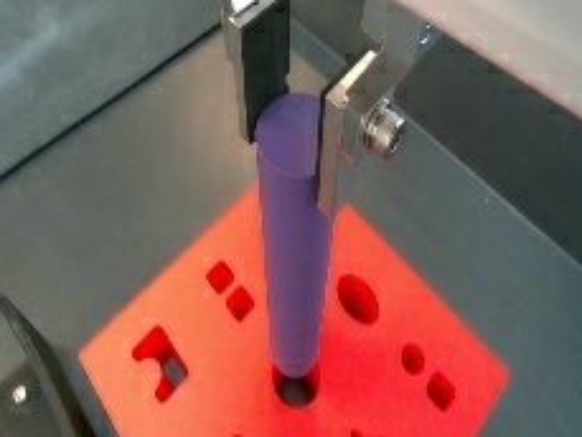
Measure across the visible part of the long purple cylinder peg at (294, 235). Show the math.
Physical size ≈ 2.8 cm
Opposite edges: (265, 238), (331, 233)
Size in the image = √((331 - 265)² + (238 - 233)²) = 66 px
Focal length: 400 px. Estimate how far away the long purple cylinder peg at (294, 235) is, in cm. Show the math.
Distance from the camera = focal length × physical size / size in the image = 400 × 2.8 / 66 = 17.0 cm
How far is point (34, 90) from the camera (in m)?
0.437
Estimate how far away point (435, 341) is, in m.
0.301
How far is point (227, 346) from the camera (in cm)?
29.9
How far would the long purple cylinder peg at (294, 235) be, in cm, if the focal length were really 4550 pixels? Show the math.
Distance from the camera = focal length × physical size / size in the image = 4550 × 2.8 / 66 = 193.0 cm
